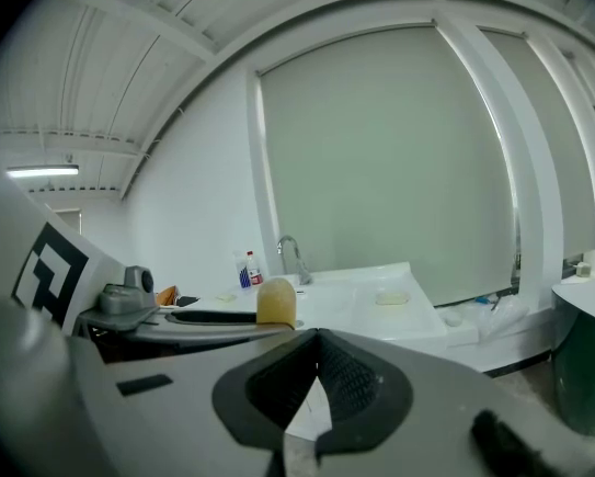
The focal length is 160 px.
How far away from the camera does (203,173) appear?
1226 millimetres

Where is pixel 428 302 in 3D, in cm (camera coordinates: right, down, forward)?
(34.8, 16.8, 34.1)

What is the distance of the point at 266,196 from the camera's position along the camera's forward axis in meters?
1.11

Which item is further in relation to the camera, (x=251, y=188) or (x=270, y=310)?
(x=251, y=188)

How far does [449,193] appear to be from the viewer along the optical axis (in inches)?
27.25

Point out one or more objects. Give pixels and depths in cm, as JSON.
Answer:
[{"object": "soap", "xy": [276, 301], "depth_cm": 12.5}]

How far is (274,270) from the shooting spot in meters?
1.04

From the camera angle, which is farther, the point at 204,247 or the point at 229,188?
the point at 204,247

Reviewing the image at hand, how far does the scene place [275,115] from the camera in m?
1.10

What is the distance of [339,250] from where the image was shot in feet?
3.20

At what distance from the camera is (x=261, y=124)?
3.732ft

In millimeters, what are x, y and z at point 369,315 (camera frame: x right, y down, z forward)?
(209, 225, 424)

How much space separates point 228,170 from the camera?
43.29 inches

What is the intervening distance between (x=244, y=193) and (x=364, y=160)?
0.76 meters

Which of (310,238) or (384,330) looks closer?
(384,330)

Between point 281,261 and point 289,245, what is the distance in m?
0.13

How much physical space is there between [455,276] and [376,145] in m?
0.92

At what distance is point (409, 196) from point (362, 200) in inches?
10.71
